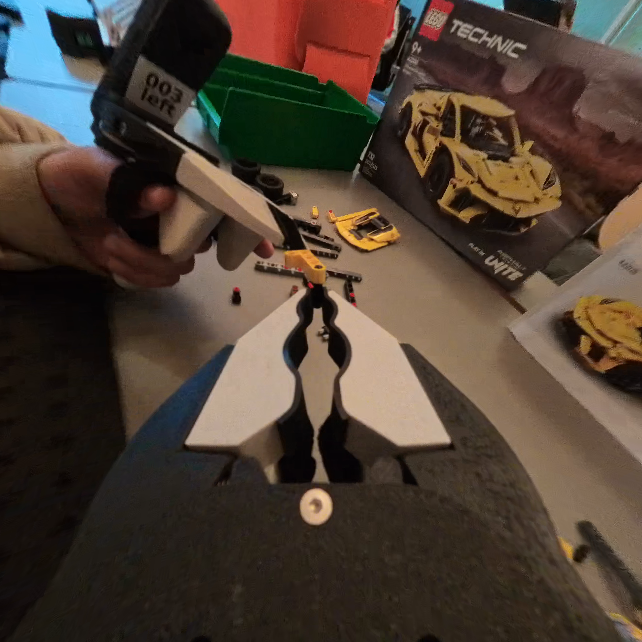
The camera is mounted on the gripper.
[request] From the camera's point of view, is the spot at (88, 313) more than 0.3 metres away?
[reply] No
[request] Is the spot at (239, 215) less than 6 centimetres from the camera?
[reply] No
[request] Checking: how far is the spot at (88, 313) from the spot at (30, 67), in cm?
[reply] 60.3
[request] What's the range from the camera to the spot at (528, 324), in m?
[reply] 0.353
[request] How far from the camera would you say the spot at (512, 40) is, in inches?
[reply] 13.6
